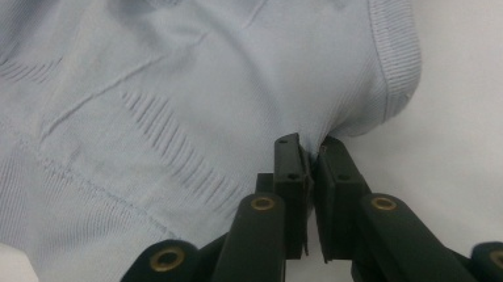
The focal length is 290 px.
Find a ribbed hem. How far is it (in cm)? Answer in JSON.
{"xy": [393, 29], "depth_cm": 8.9}
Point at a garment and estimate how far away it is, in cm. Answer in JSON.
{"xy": [160, 78], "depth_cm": 14.2}
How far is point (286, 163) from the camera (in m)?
0.082
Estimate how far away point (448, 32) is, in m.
0.168
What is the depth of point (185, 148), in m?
0.120
